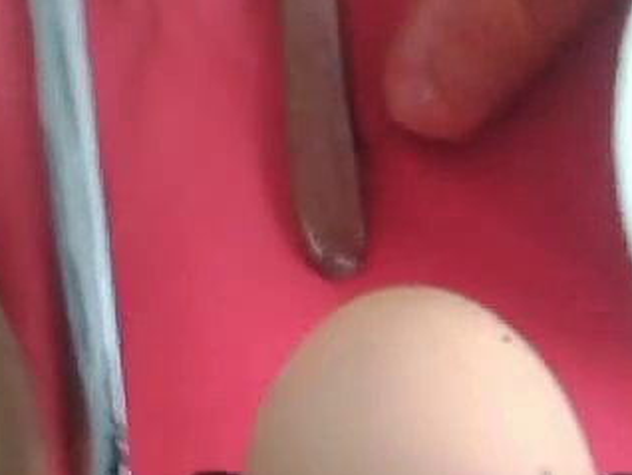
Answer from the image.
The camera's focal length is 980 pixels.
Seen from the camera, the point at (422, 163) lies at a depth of 19.2 centimeters.
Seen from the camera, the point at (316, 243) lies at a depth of 19.2 centimeters.
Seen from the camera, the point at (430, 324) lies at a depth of 10.6 centimeters.
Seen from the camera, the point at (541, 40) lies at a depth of 16.9 centimeters.
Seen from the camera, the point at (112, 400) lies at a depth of 19.8 centimeters.
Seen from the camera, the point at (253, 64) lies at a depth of 19.8 centimeters.
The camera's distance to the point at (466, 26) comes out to 16.9 centimeters.
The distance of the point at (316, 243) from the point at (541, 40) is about 5.7 centimeters.
